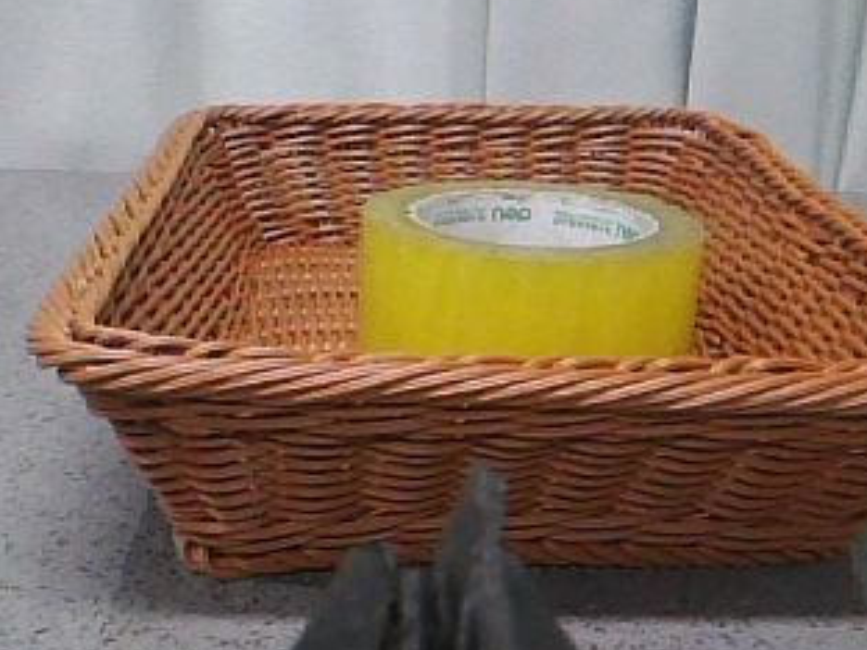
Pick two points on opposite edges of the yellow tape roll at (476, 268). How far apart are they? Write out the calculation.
Physical size ≈ 10.5 cm
Edge pixels: (359, 268), (698, 268)
Size in pixels = 698 − 359 = 339 px
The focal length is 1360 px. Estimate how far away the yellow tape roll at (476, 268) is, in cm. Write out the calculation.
Depth = focal length × physical size / size in pixels = 1360 × 10.5 / 339 = 42.1 cm
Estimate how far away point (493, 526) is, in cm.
11.7
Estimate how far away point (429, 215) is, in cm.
45.9
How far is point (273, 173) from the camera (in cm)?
59.8
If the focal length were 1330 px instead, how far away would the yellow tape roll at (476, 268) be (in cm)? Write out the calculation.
Depth = focal length × physical size / size in pixels = 1330 × 10.5 / 339 = 41.2 cm
